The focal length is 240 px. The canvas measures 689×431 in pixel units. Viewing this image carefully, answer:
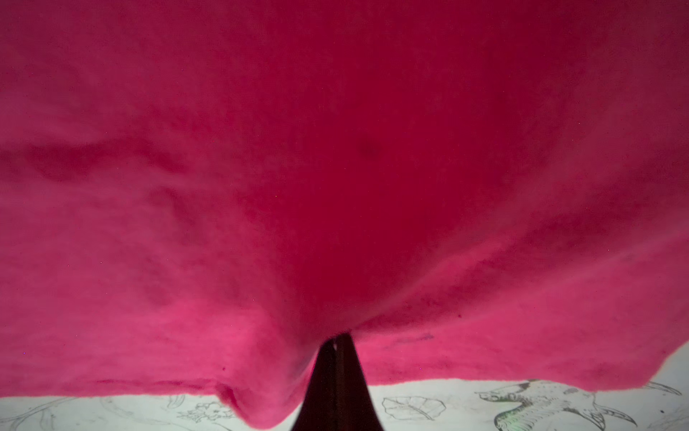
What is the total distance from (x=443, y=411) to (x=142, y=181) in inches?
7.33

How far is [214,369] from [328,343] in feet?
0.193

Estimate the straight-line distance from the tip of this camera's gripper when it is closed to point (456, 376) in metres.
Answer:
0.063

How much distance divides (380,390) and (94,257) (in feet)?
0.441

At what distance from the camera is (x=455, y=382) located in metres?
0.126

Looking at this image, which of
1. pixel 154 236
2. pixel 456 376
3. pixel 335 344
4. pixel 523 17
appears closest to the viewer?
pixel 523 17

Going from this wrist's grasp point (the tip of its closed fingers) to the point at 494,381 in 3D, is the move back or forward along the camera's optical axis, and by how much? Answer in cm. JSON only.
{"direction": "forward", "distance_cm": 3.1}

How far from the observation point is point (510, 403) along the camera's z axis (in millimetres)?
144

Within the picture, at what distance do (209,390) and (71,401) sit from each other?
0.086 m

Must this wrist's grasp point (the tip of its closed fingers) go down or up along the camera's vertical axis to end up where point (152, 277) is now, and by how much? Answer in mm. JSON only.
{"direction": "up", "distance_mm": 32}

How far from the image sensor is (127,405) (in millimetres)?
134

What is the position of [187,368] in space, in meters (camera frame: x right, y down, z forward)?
(-0.067, 0.064, 0.106)

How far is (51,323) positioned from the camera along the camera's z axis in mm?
85

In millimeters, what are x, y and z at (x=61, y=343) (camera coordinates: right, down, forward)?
(-106, 47, 93)

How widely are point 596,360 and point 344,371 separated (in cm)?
11.7

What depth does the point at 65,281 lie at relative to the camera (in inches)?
2.90

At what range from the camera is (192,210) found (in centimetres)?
6.1

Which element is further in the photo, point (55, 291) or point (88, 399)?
point (88, 399)

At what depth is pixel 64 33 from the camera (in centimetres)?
4.2

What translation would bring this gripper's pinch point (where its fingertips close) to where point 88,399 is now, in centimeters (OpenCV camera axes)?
(-13.4, 4.3, 3.4)

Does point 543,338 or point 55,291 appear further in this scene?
point 543,338

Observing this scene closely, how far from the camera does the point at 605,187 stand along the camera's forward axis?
0.063m

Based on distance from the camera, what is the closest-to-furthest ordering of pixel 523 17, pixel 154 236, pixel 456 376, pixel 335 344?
1. pixel 523 17
2. pixel 154 236
3. pixel 335 344
4. pixel 456 376

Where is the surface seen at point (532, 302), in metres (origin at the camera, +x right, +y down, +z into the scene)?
(0.070, 0.031, 0.087)

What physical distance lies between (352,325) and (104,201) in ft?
0.260

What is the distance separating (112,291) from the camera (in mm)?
77

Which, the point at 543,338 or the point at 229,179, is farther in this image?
the point at 543,338
